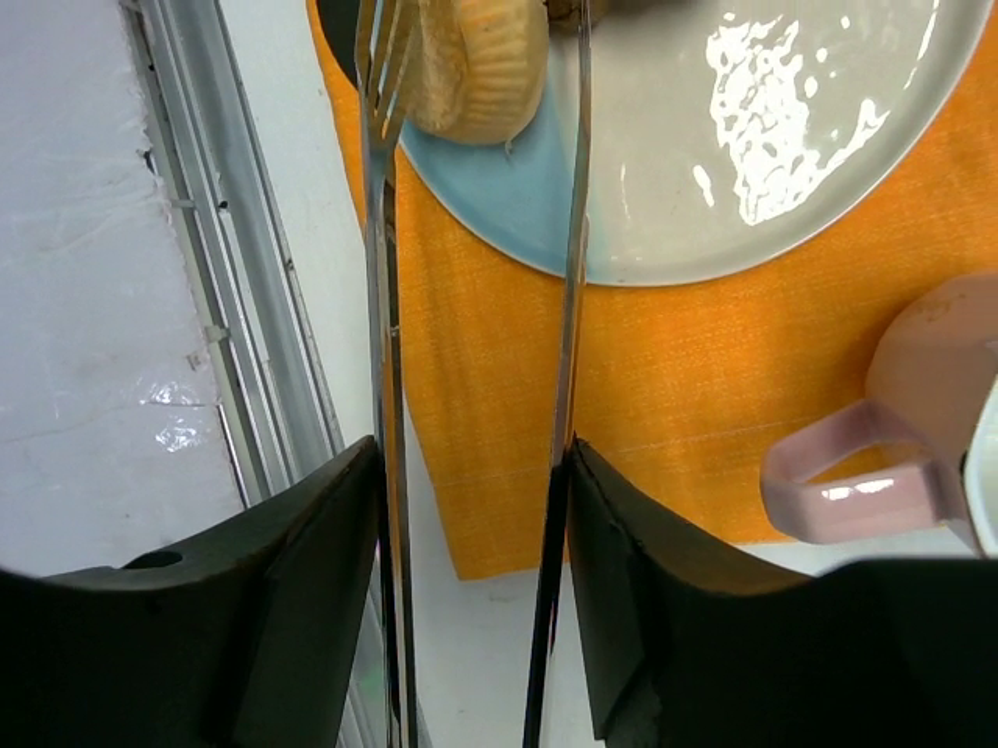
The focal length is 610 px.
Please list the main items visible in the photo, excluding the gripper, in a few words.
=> Metal tongs, muffin, plate, orange cloth, pink mug
what depth is the muffin at (476, 63) at
Measure in centimetres. Answer in JSON.
=> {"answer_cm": 18.6}
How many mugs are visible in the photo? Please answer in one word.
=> One
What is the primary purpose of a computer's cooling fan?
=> To prevent components from overheating
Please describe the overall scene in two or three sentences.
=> A dark gripper holds a pair of metal tongs whose tips extend over a plate with a pale baked item on it. The plate rests on an orange cloth laid over a white surface, and a pink mug stands to the right. A metal rail runs along the left side of the view.
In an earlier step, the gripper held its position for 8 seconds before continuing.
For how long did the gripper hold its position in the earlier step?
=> The gripper held its position for 8 seconds.
